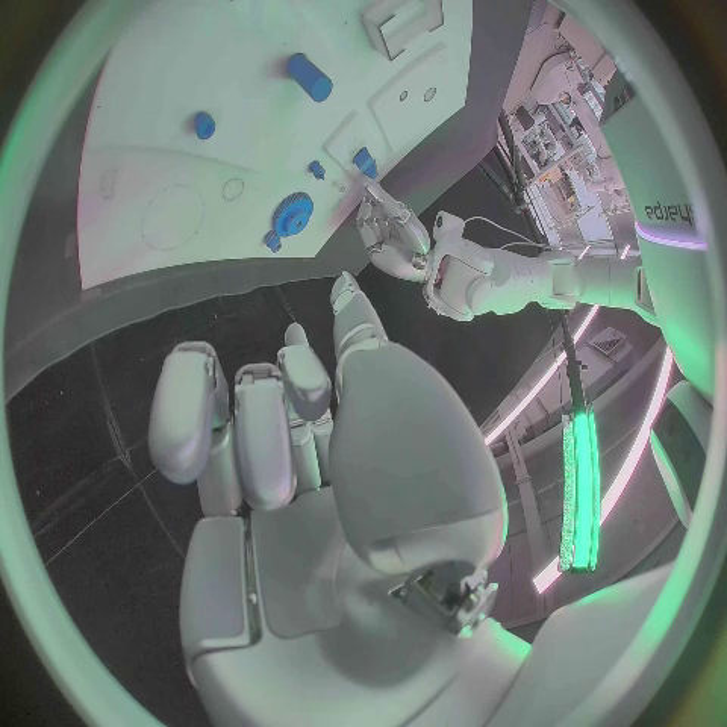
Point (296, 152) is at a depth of 0.167 m.
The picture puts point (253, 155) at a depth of 0.129 m.
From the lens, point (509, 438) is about 2.199 m away.
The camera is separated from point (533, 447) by 2.030 m.
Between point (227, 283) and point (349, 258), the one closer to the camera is point (227, 283).
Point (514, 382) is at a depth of 1.124 m.
